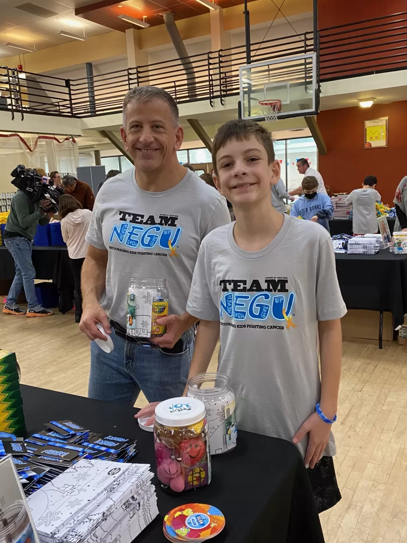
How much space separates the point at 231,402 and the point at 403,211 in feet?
14.0

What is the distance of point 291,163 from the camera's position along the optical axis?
1303cm

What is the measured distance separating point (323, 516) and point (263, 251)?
143cm

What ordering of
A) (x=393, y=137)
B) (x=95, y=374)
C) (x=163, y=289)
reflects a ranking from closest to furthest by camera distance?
(x=163, y=289), (x=95, y=374), (x=393, y=137)

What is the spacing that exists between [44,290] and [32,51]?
11.5 meters

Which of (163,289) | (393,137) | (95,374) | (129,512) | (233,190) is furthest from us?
(393,137)

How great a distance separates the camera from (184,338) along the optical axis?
1611mm

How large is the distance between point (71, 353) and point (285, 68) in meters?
6.85

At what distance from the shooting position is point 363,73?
8.99 metres

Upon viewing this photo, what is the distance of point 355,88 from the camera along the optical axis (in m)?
9.01

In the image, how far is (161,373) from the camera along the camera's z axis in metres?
1.57

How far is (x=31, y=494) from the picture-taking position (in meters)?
0.84

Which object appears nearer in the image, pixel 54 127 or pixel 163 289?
pixel 163 289

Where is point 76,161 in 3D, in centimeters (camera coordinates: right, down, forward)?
(-349, -301, 1272)

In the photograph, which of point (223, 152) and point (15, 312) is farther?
point (15, 312)

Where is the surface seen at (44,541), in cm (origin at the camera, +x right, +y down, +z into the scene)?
(-25, 43, 73)

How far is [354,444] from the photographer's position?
257 cm

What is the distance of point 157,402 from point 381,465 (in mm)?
1614

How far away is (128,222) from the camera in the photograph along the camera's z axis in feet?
5.19

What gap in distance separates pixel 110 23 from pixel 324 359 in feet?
43.2

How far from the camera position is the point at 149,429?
3.88 ft

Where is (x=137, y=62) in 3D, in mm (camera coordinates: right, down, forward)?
(-1858, -5854, 13088)

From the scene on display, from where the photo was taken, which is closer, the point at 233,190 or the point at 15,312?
the point at 233,190
